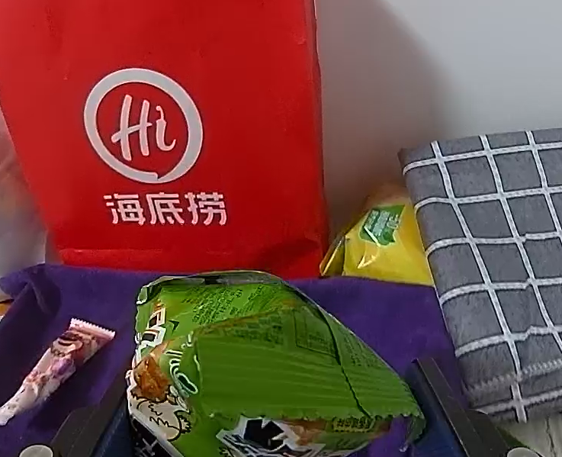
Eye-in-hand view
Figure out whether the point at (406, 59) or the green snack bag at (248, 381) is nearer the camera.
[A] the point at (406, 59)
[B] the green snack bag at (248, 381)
[B]
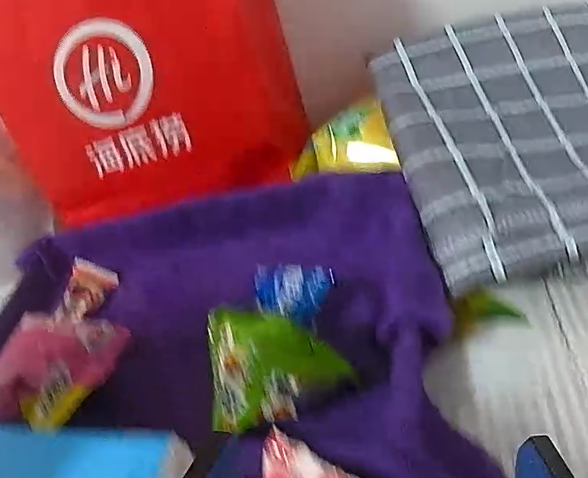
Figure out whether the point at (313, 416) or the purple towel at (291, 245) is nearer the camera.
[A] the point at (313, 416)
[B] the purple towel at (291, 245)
[A]
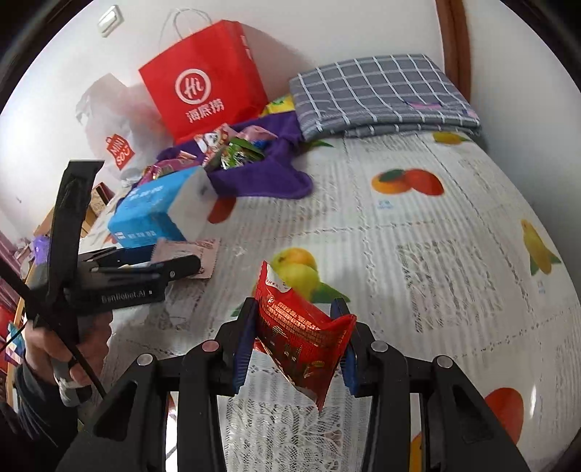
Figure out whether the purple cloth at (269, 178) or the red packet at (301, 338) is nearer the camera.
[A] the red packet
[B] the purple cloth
[A]
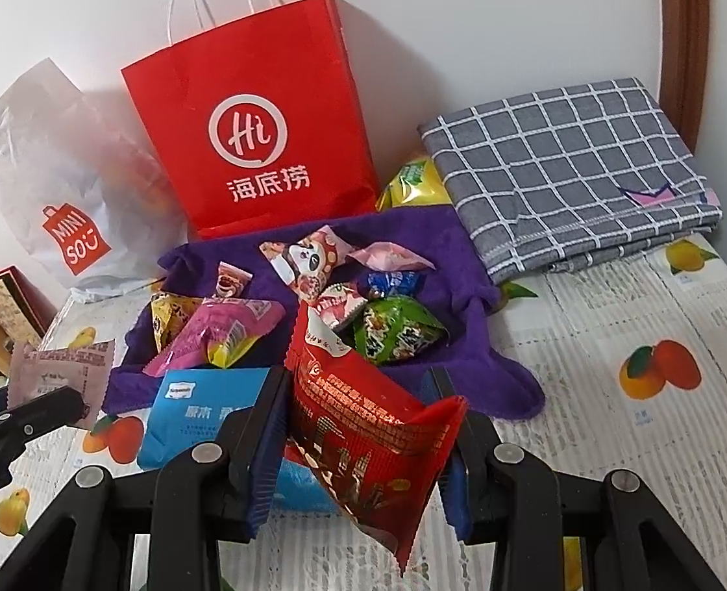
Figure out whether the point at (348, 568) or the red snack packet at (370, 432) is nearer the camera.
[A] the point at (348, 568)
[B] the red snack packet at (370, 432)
[B]
